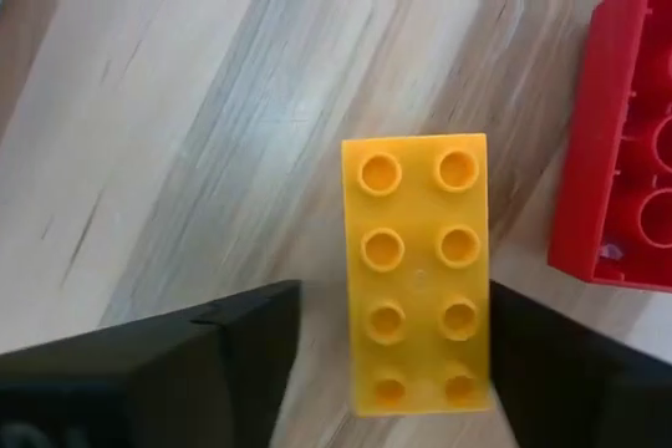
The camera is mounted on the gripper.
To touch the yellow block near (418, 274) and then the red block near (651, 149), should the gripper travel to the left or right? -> right
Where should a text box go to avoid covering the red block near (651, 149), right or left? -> left
